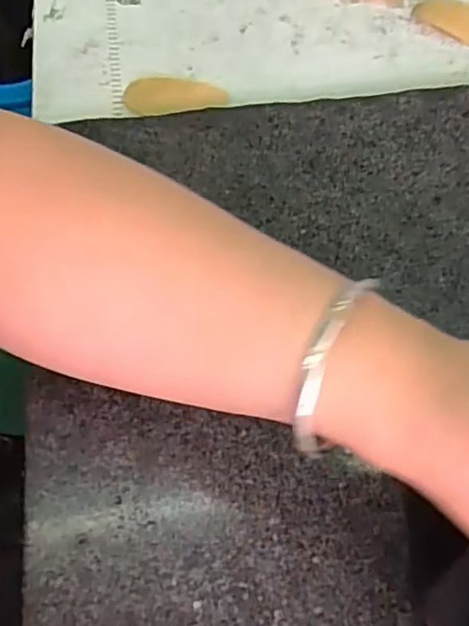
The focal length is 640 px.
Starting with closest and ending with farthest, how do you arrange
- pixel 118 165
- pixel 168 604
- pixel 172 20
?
pixel 118 165, pixel 168 604, pixel 172 20

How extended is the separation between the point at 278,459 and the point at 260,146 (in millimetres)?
184

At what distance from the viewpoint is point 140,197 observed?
228 mm

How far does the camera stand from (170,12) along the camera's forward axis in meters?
0.453

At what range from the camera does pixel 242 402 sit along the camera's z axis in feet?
0.743

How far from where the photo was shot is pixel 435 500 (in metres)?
0.186

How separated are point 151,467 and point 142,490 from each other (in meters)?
0.011

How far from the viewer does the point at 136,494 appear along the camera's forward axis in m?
0.286

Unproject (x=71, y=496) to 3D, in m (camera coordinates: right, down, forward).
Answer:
(-0.072, 0.081, 0.284)

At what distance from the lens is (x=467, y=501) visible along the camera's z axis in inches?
7.05

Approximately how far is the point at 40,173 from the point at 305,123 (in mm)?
208

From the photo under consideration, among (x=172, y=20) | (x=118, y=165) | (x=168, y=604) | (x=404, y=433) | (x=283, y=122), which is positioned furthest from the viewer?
(x=172, y=20)

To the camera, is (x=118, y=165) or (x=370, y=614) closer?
(x=118, y=165)

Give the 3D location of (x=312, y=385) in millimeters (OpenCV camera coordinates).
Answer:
(24, 22, 195)

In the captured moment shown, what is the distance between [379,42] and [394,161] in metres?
0.129

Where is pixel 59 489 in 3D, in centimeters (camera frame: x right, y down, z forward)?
(-7.8, 7.8, 28.6)

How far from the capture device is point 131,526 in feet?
0.920

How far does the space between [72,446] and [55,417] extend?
16 millimetres

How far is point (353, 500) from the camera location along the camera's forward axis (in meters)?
0.290

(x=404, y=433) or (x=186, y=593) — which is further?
(x=186, y=593)

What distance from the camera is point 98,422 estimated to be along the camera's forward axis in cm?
30.0

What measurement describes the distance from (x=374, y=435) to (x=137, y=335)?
0.086m
